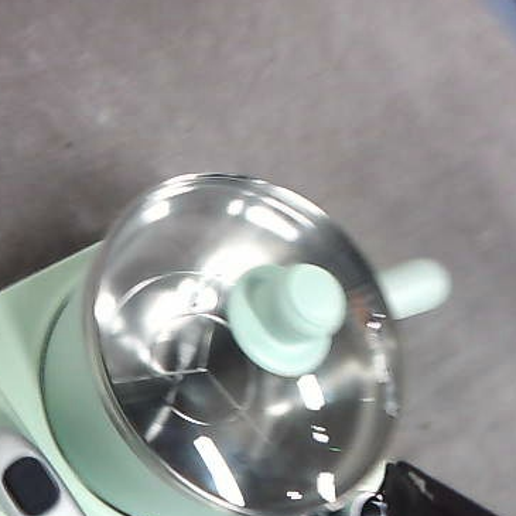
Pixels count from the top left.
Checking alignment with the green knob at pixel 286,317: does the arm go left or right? Right
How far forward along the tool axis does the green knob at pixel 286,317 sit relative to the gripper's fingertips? 127 millimeters
